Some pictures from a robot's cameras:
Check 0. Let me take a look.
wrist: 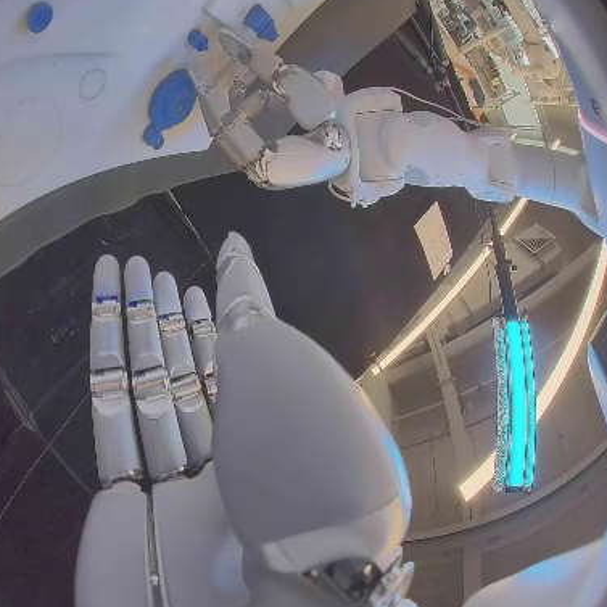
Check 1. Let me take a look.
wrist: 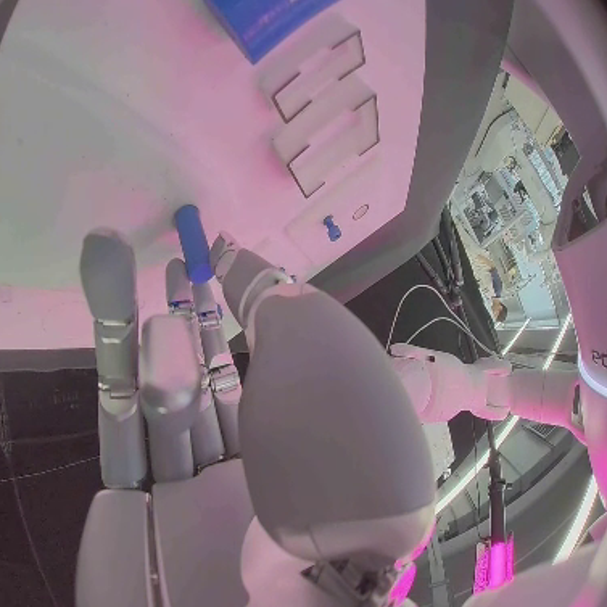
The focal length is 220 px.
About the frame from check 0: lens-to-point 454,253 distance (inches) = 46.2
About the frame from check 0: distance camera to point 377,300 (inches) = 44.5
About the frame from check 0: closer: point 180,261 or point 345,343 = point 180,261
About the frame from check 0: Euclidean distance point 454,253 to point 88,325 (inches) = 69.8
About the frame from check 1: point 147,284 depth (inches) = 6.0
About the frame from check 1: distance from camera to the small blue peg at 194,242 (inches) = 4.4
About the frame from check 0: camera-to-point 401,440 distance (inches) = 99.3
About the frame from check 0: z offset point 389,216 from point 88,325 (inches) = 24.1
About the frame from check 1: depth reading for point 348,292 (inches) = 24.4
